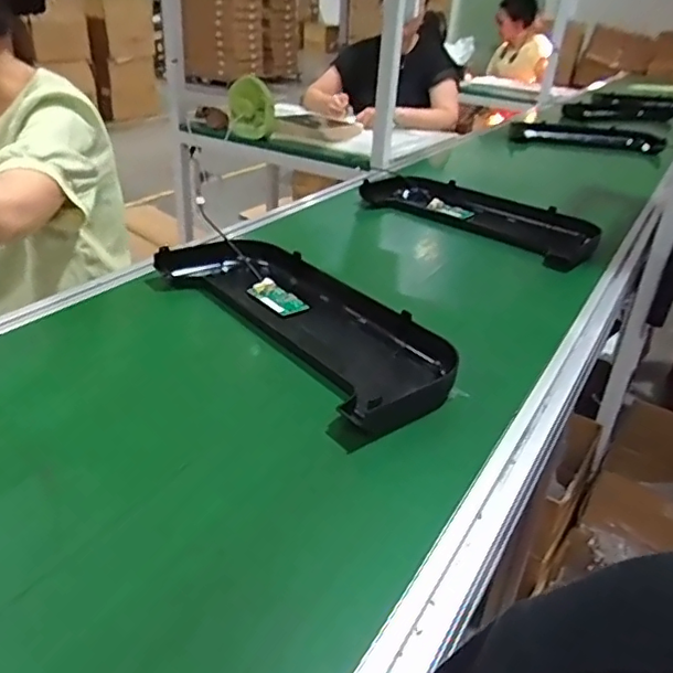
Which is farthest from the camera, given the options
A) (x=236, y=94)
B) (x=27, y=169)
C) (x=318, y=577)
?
(x=236, y=94)

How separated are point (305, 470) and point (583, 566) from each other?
1.064m

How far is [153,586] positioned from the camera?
1.925ft

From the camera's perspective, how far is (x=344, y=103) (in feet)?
6.856

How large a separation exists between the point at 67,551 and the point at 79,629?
0.069m

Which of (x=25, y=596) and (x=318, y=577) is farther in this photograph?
(x=318, y=577)

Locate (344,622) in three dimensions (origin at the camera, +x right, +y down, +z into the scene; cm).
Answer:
(0.8, 28.1, 60.9)

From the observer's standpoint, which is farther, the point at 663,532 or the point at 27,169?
the point at 663,532

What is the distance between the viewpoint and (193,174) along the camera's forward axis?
218.6 cm

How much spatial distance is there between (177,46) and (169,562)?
1.889m

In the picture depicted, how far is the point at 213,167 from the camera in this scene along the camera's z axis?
7.032ft

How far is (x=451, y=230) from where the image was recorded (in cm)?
127.5

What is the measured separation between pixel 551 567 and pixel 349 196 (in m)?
0.907

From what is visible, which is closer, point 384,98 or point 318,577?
point 318,577

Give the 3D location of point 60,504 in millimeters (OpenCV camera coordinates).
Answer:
(-263, 160, 591)

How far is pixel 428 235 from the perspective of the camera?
131.8cm

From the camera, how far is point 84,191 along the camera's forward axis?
92.7 cm

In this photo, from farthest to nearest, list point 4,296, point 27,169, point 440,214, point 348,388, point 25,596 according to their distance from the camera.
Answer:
point 440,214 → point 4,296 → point 27,169 → point 348,388 → point 25,596

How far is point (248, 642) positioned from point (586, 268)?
841 millimetres

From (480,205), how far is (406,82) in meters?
0.976

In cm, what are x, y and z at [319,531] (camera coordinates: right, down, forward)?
(-1.7, 19.7, 62.7)

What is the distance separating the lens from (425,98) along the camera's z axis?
7.012ft

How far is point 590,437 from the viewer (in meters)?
1.473
